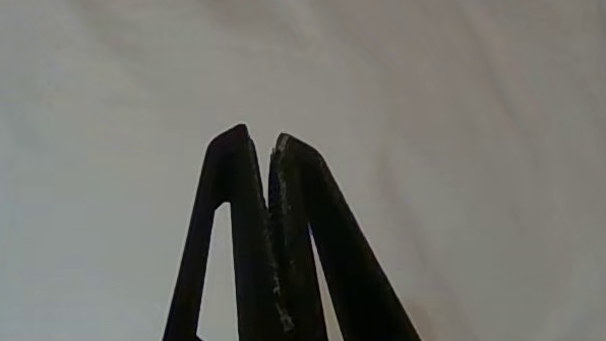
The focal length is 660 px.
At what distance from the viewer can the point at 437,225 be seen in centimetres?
30.9

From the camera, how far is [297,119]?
30.0 centimetres

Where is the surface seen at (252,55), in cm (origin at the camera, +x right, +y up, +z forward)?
(-2.5, 5.5, 31.4)

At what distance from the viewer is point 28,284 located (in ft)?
0.975

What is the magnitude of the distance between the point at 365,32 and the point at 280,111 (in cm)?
6.8

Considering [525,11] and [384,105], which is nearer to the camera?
[384,105]

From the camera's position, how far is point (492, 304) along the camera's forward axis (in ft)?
1.038

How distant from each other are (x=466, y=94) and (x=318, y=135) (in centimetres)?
8.4

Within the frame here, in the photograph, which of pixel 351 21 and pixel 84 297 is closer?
pixel 84 297

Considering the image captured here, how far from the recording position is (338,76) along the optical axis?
31.5 centimetres

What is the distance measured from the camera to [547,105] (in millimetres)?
356

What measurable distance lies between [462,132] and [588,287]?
0.100 m

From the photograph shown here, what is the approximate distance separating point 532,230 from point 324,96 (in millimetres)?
121

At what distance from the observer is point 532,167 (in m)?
0.341

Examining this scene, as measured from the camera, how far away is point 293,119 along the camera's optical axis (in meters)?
0.300

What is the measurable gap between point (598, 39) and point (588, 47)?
0.037 ft

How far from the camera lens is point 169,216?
0.937ft

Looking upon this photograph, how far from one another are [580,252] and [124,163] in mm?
226

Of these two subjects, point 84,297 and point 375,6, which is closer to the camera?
point 84,297

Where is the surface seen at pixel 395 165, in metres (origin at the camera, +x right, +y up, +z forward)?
(0.040, 0.002, 0.304)

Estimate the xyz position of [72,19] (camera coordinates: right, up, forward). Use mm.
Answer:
(-115, 76, 318)
